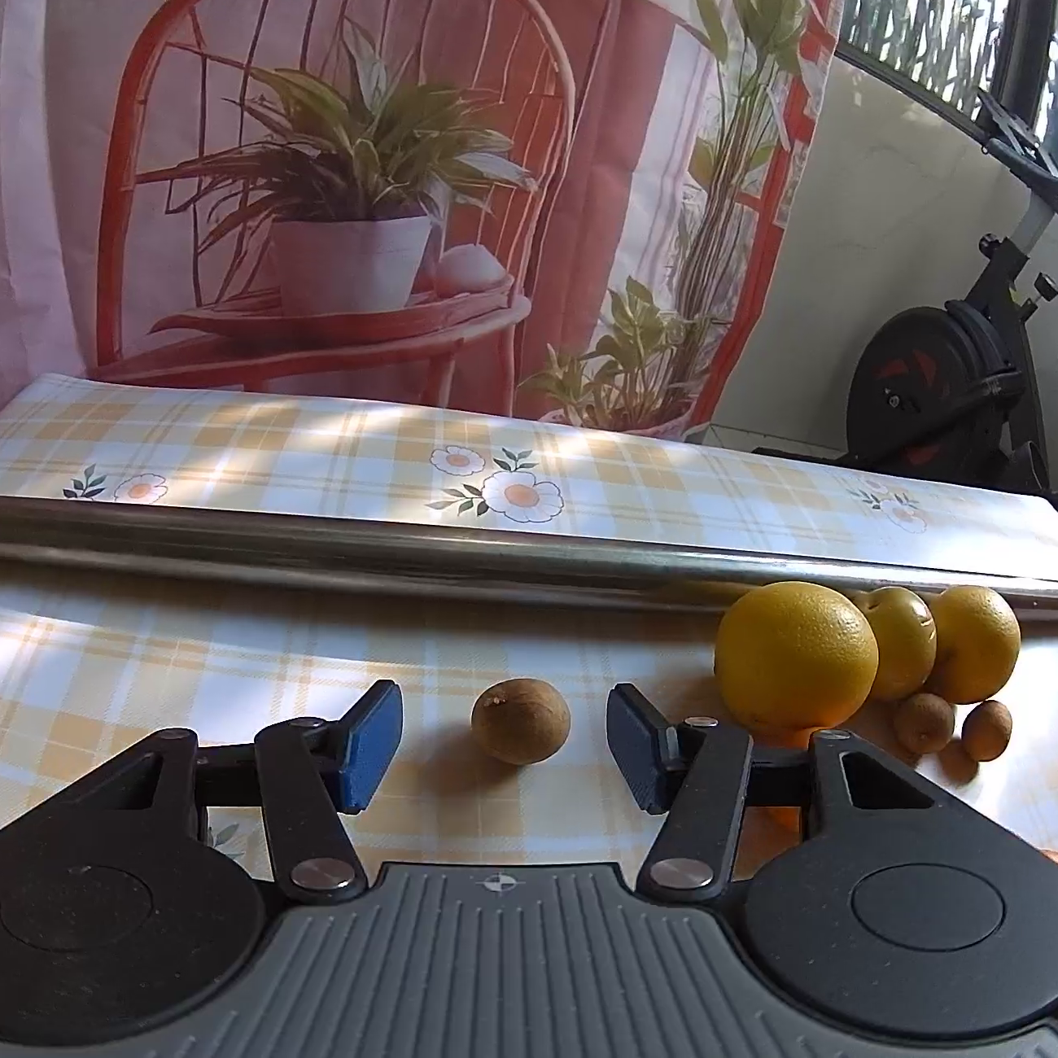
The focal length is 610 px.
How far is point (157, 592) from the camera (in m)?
0.20
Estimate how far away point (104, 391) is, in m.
0.32
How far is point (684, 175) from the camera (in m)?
0.60
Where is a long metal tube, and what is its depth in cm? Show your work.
Location: (176, 541)
Edges: (509, 600), (514, 532)
Span in pixels = sqrt((514 - 509)^2 + (600 - 532)^2) = 68 px
Physical span: about 2.4 cm
Distance from the camera = focal length * physical span / span in pixels = 610 * 2.4 / 68 = 21.5 cm
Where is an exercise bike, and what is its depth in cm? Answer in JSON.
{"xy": [940, 383], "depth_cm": 96.2}
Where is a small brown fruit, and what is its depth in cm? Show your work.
Location: (519, 718)
Edges: (472, 731), (569, 711)
Span in pixels = sqrt((569 - 472)^2 + (731 - 711)^2) = 99 px
Physical span: about 2.9 cm
Distance from the camera = focal length * physical span / span in pixels = 610 * 2.9 / 99 = 17.9 cm
